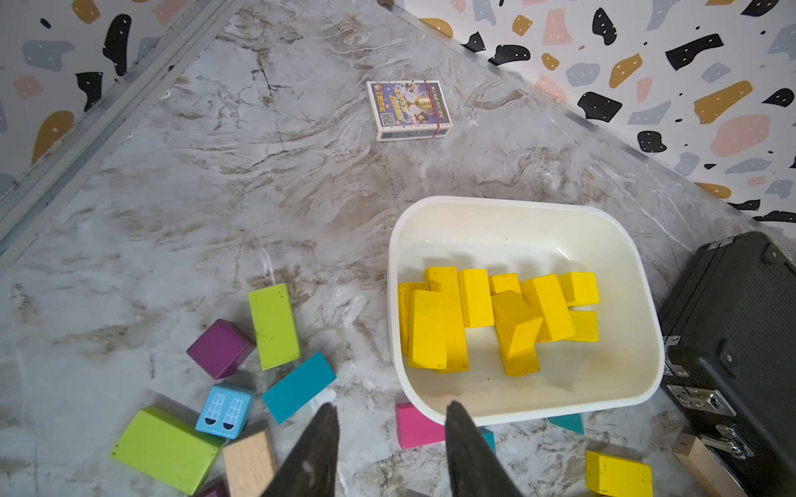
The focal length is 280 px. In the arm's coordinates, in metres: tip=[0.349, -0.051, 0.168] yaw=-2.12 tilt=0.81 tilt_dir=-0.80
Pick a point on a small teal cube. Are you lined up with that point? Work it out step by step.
Small teal cube: at (228, 406)
Going straight down, the gripper lands at: (348, 380)
Error right in the picture ≈ -0.086 m
Error up in the picture ≈ -0.013 m
Picture right, in the arm's axes = (cos(yaw), sin(yaw)) = (cos(-2.12), sin(-2.12)) = (-0.522, -0.853)
Picture up, in the arm's axes = (-sin(yaw), cos(yaw)) = (0.853, -0.522)
Move = error right × picture right + error up × picture up = -0.086 × (-0.522, -0.853) + (-0.013) × (0.853, -0.522) = (0.034, 0.080) m
Target = tip + move = (0.349, -0.051) + (0.034, 0.080) = (0.383, 0.029) m
Distance to move = √(0.034² + 0.080²) = 0.087 m
Lined up (within 0.02 m)? 0.087 ≥ 0.02, so no
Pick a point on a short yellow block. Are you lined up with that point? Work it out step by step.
Short yellow block: at (578, 283)
Going straight down, the gripper lands at: (348, 380)
Error right in the picture ≈ 0.217 m
Error up in the picture ≈ 0.080 m
Picture right, in the arm's axes = (cos(yaw), sin(yaw)) = (cos(-2.12), sin(-2.12)) = (-0.522, -0.853)
Picture up, in the arm's axes = (-sin(yaw), cos(yaw)) = (0.853, -0.522)
Move = error right × picture right + error up × picture up = 0.217 × (-0.522, -0.853) + 0.080 × (0.853, -0.522) = (-0.045, -0.227) m
Target = tip + move = (0.349, -0.051) + (-0.045, -0.227) = (0.304, -0.278) m
Distance to move = √((-0.045)² + (-0.227)²) = 0.231 m
Lined up (within 0.02 m)? 0.231 ≥ 0.02, so no
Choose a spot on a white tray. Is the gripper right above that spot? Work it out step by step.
White tray: at (529, 239)
Going straight down, the gripper lands at: (348, 380)
Error right in the picture ≈ 0.184 m
Error up in the picture ≈ 0.128 m
Picture right, in the arm's axes = (cos(yaw), sin(yaw)) = (cos(-2.12), sin(-2.12)) = (-0.522, -0.853)
Picture up, in the arm's axes = (-sin(yaw), cos(yaw)) = (0.853, -0.522)
Move = error right × picture right + error up × picture up = 0.184 × (-0.522, -0.853) + 0.128 × (0.853, -0.522) = (0.013, -0.224) m
Target = tip + move = (0.349, -0.051) + (0.013, -0.224) = (0.362, -0.275) m
Distance to move = √(0.013² + (-0.224)²) = 0.224 m
Lined up (within 0.02 m)? 0.224 ≥ 0.02, so no
